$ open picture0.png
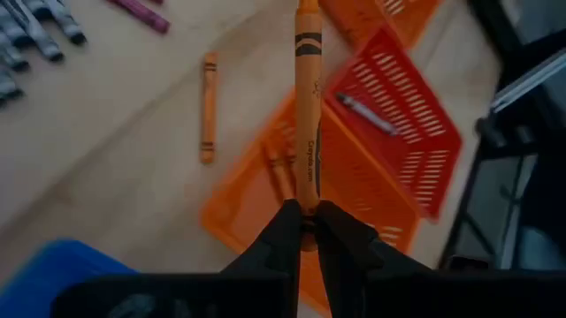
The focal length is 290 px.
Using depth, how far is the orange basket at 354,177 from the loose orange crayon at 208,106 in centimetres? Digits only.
13.1

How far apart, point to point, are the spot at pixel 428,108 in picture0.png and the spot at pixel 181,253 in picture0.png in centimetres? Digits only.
26.3

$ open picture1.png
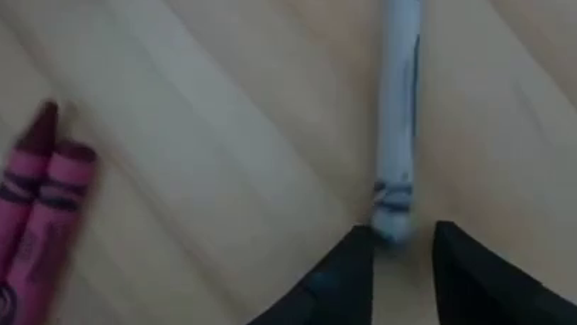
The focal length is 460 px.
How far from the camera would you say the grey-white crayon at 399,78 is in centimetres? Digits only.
10.1

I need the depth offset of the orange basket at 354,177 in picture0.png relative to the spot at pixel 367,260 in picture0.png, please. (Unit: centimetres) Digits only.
18.0

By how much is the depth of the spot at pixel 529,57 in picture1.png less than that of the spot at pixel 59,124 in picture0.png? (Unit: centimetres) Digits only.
7.0

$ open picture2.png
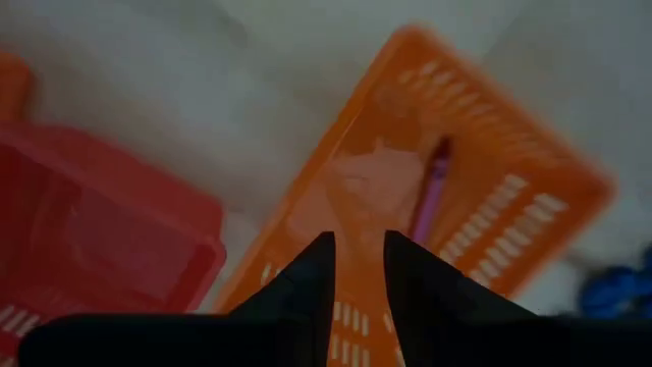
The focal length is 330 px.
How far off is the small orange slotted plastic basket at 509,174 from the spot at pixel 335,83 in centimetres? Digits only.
10.8

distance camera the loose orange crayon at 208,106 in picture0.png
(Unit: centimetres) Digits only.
21.7

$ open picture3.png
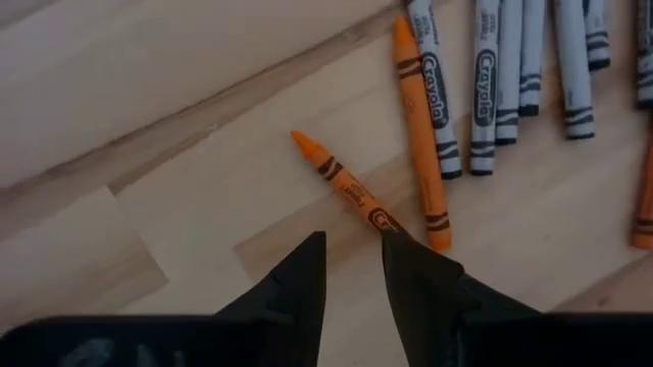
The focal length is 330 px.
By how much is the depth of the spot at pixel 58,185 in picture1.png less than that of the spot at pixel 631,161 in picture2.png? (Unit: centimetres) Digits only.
7.5

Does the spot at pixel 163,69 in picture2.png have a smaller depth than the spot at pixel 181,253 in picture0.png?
yep

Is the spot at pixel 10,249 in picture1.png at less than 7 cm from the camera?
nope

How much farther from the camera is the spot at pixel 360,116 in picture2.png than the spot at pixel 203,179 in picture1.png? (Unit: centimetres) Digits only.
6.0

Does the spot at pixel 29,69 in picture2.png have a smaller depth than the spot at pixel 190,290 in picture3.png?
nope

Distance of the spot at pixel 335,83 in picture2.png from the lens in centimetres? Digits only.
17.0

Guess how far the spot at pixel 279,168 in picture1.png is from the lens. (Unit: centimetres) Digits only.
10.9

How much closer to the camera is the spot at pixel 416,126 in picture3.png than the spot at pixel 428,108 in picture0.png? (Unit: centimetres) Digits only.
15.8

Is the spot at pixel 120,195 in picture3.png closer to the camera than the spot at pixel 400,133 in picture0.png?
yep

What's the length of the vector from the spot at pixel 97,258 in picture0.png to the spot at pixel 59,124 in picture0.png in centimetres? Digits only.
9.4

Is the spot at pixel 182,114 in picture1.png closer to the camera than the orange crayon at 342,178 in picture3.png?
yep

